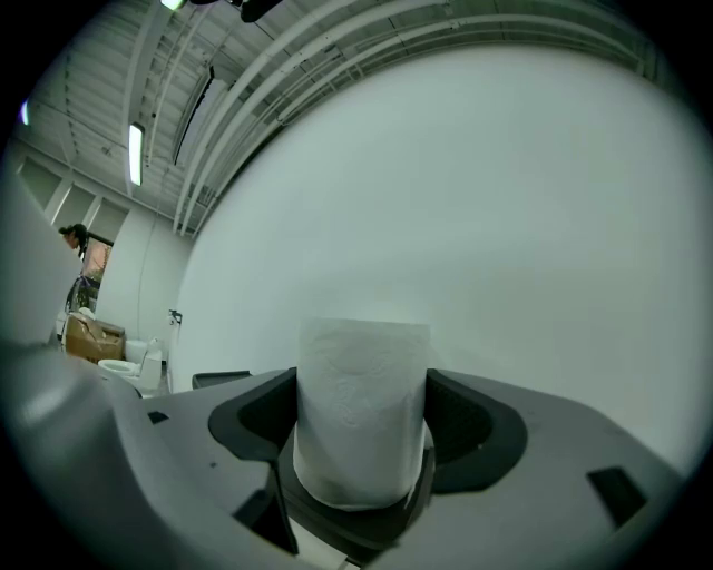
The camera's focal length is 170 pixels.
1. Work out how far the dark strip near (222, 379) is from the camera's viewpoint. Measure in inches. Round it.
I'd say 7 in.
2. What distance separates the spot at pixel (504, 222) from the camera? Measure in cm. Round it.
Roughly 11 cm from the viewpoint.
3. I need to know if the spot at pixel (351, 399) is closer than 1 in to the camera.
Nope
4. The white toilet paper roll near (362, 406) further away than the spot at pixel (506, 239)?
Nope
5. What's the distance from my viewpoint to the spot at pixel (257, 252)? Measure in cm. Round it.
The spot at pixel (257, 252) sits about 33 cm away.
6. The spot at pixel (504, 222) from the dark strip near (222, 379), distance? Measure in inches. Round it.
15 in
